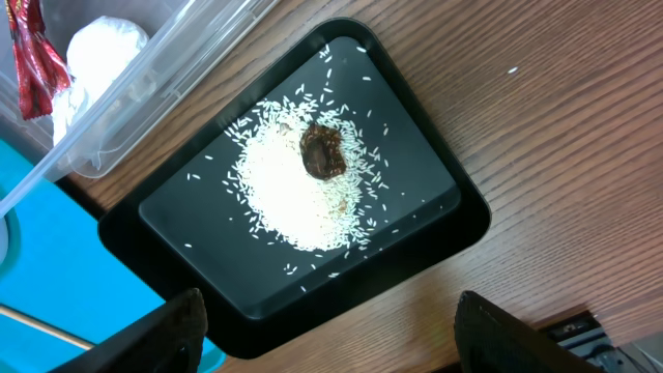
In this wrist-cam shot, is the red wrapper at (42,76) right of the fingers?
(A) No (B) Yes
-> (A) No
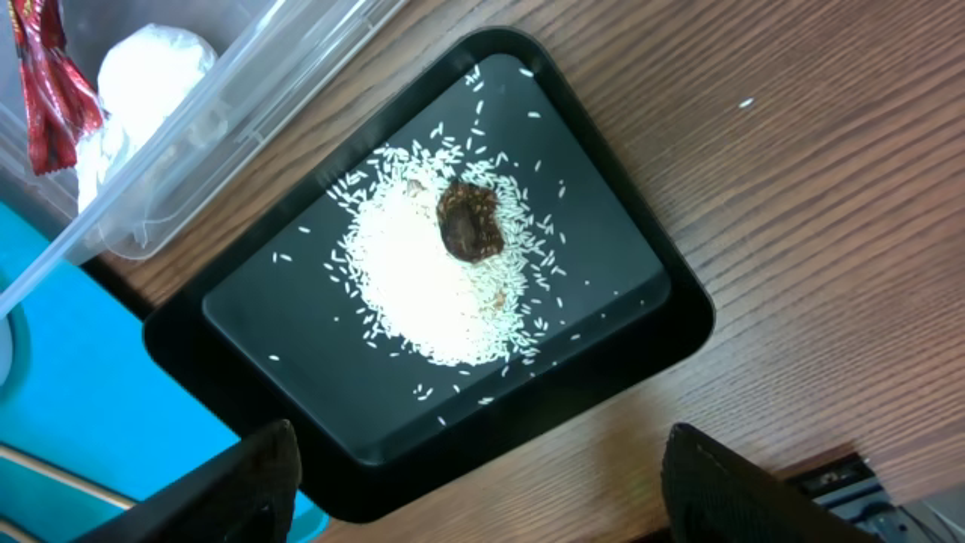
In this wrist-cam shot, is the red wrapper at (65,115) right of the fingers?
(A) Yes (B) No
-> (B) No
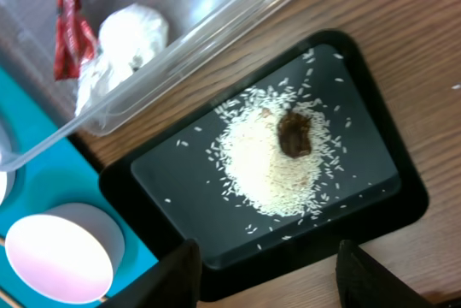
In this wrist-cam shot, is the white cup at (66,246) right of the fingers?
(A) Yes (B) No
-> (B) No
